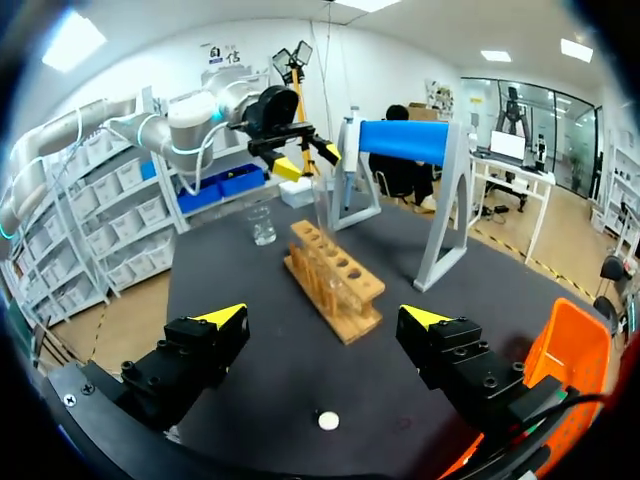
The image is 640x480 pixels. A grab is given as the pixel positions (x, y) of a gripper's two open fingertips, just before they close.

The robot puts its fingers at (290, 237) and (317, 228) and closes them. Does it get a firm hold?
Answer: No

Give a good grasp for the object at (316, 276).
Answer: [[296, 202], [338, 190]]

